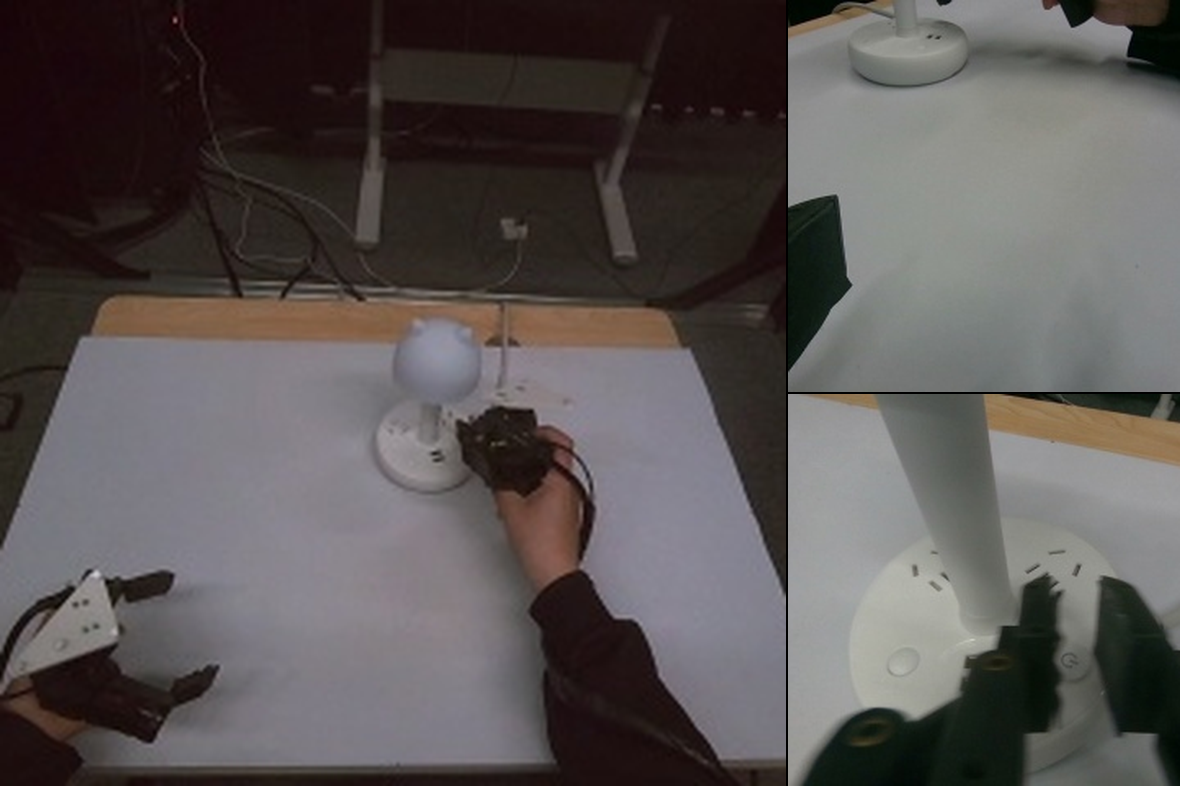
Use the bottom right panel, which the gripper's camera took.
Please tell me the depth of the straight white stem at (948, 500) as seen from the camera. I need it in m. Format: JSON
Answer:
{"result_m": 0.094}
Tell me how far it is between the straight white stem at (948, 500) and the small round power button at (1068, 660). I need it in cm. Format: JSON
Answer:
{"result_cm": 7.1}
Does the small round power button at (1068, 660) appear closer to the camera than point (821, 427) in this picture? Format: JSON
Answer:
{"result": true}
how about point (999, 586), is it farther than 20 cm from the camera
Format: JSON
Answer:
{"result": false}
